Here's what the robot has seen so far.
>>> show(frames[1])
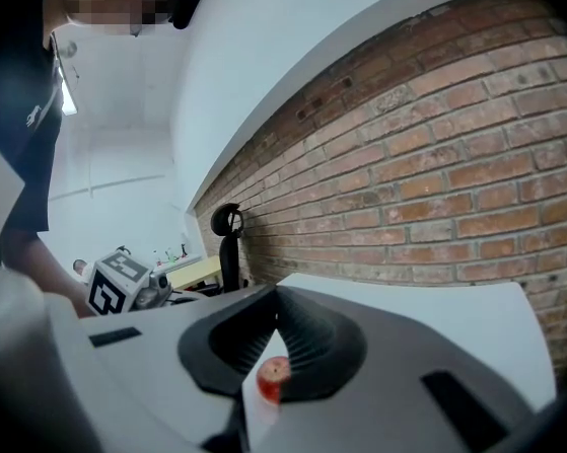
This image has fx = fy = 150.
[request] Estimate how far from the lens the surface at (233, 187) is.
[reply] 95 centimeters, roughly.
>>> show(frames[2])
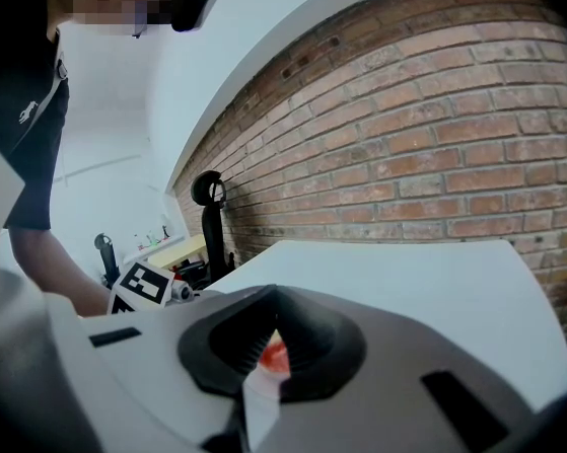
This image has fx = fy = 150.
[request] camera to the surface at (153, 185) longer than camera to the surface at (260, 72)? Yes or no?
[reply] yes
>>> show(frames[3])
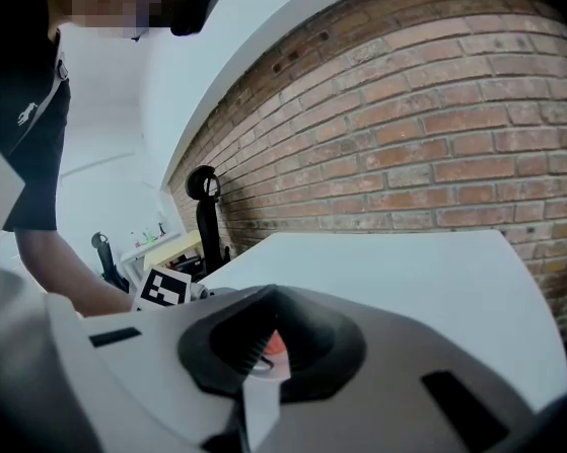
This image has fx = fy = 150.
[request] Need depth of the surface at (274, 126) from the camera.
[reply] Close to 48 centimeters.
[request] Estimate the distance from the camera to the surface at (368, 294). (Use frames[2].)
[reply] The camera is 27 centimeters from the surface at (368, 294).
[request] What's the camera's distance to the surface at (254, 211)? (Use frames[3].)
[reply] About 75 centimeters from the camera.
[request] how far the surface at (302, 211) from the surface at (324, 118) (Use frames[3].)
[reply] Somewhere around 32 centimeters.
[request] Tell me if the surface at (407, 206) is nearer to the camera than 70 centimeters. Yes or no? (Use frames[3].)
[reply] yes
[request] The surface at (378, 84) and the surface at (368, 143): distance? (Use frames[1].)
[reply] Just about 16 centimeters.
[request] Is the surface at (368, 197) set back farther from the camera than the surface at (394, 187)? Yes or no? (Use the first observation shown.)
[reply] yes
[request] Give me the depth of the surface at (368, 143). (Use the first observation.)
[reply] 34 centimeters from the camera.
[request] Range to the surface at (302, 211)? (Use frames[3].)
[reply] 56 centimeters from the camera.
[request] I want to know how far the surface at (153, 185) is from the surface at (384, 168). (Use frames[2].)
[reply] Just about 244 centimeters.
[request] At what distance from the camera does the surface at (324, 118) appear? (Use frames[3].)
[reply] Roughly 37 centimeters from the viewpoint.
